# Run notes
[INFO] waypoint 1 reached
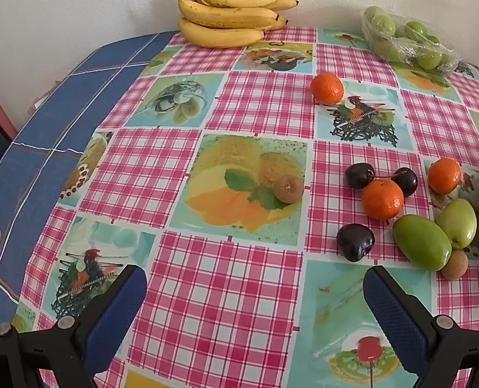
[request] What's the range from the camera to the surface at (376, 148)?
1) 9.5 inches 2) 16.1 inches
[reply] 1
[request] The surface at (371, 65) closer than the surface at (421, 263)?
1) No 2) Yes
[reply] 1
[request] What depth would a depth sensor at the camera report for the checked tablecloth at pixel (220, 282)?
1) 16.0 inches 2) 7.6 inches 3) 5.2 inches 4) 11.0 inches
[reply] 2
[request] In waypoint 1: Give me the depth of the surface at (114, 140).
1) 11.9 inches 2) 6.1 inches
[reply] 1
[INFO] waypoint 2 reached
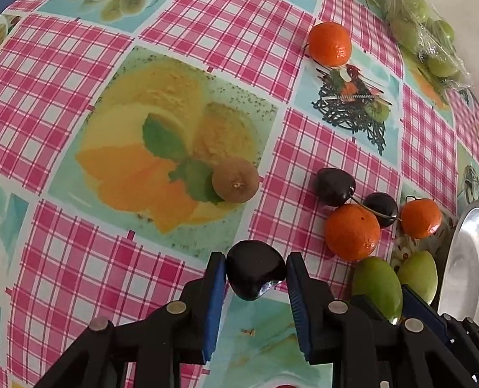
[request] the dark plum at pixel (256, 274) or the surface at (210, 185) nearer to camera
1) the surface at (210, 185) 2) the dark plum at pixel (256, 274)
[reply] 2
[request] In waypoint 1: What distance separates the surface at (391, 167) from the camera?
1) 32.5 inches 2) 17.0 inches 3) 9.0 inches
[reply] 3
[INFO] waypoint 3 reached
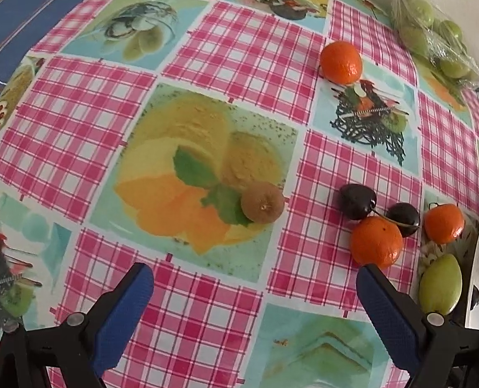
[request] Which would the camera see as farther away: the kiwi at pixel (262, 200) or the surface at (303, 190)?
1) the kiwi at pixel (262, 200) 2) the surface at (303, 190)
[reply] 2
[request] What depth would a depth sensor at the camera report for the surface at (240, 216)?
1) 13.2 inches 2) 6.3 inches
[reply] 2
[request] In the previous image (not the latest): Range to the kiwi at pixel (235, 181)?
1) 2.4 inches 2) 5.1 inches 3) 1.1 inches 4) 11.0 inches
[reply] 2
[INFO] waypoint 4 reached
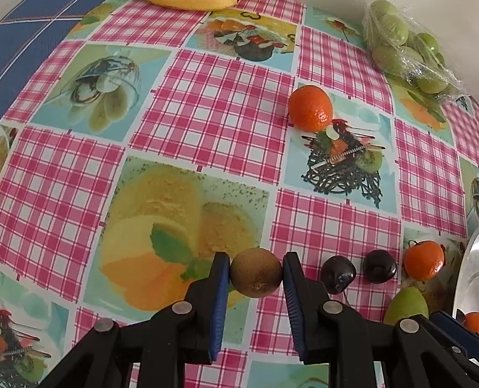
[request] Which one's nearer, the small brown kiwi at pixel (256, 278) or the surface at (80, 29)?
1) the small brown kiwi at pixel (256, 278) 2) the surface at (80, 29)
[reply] 1
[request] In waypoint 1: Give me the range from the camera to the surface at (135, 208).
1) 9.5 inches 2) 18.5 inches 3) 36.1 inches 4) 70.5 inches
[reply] 1
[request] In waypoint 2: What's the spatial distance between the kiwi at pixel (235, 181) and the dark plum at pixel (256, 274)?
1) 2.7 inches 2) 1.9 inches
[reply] 2
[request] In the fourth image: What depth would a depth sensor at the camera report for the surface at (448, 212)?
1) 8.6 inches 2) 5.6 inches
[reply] 1
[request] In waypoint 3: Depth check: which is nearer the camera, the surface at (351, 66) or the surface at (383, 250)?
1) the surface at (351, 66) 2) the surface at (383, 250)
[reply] 2
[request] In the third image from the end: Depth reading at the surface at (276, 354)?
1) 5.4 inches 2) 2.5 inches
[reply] 1
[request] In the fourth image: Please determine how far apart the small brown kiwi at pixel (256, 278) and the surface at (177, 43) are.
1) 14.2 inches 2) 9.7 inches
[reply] 2
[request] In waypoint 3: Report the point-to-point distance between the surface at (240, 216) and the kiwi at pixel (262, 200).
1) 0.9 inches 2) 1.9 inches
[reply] 1
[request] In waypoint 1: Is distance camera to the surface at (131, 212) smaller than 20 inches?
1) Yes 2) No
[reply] 1
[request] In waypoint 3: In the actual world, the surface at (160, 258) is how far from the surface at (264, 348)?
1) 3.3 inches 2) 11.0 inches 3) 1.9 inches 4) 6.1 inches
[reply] 1
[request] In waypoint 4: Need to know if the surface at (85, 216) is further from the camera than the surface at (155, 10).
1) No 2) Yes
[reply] 1
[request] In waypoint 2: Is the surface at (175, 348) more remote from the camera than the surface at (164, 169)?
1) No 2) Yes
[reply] 1
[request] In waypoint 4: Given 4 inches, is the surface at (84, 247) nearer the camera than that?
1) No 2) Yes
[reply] 1
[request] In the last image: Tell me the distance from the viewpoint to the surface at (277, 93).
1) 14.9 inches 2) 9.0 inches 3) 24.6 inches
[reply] 2
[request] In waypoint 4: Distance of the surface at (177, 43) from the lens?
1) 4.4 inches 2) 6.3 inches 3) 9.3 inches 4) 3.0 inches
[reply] 3
